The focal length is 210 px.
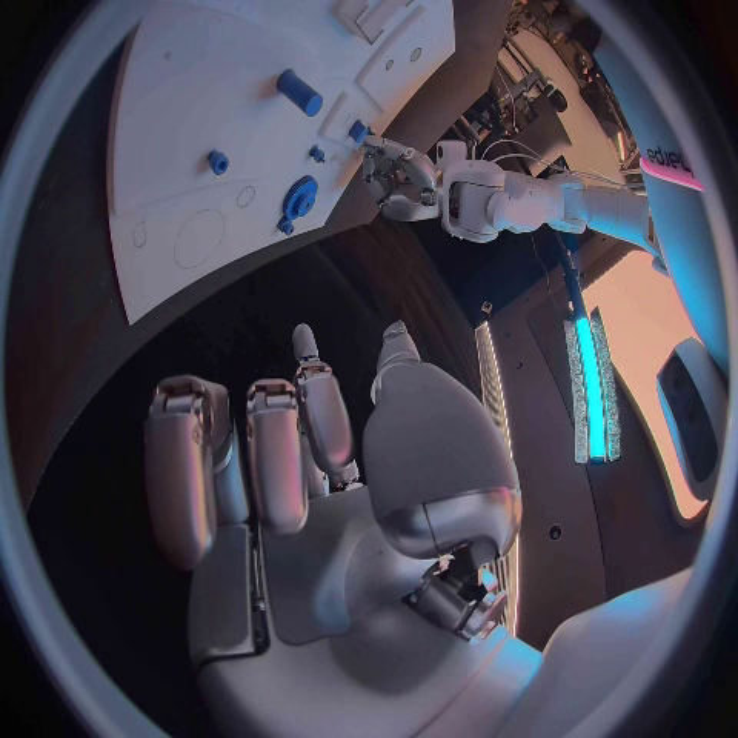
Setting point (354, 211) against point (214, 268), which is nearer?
point (214, 268)

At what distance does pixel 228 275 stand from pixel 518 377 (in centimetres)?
217.2

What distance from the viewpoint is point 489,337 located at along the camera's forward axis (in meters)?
2.378

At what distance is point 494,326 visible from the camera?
2444 mm

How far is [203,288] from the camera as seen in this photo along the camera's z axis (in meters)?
0.228

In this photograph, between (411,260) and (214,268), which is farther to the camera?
(411,260)

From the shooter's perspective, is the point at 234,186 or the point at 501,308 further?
the point at 501,308

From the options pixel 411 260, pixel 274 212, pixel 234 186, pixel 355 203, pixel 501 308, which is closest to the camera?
pixel 234 186

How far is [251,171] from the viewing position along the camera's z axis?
155mm

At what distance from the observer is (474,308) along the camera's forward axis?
8.669 ft

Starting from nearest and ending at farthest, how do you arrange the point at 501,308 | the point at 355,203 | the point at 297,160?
the point at 297,160 < the point at 355,203 < the point at 501,308

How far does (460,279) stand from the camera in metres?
2.572

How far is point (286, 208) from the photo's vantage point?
0.244 meters

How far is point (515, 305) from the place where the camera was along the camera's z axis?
2.311m

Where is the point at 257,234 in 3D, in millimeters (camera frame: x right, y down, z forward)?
(-149, -152, 247)

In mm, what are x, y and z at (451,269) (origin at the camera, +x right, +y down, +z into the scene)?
(1212, -1085, 2570)

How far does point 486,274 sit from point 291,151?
9.811 ft

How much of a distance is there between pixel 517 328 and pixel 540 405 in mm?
1056

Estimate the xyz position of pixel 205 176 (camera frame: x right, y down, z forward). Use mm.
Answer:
(-130, -127, 112)

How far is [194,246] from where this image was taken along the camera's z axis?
0.524 feet

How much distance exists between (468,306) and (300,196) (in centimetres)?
293.2

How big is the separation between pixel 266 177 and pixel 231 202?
4.7 cm

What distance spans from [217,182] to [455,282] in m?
2.967
